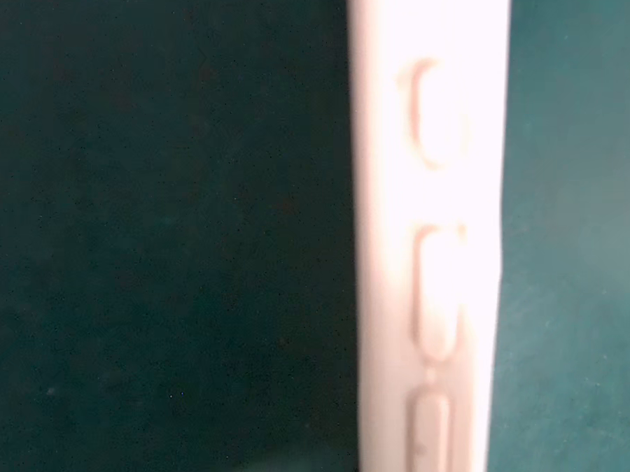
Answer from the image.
Looking through the camera, the point at x=161, y=185 is about 8.7 cm away.
The camera sees the point at x=610, y=177 at a depth of 12.8 cm.
Depth comparison of the point at x=584, y=322 and the point at x=240, y=469: the farther is the point at x=584, y=322.
The distance between the lens and the point at x=46, y=280 is 8.6 cm.
The point at x=626, y=80 sits 12.0 cm from the camera.
Seen from the camera, the point at x=44, y=52 lies at a depth of 7.7 cm.
